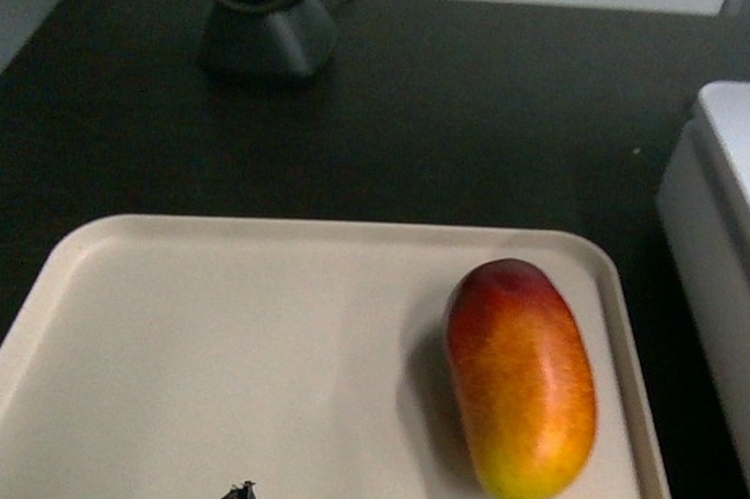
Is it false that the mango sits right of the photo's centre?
no
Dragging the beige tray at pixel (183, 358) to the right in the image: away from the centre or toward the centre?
toward the centre
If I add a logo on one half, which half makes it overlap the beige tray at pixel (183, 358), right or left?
left
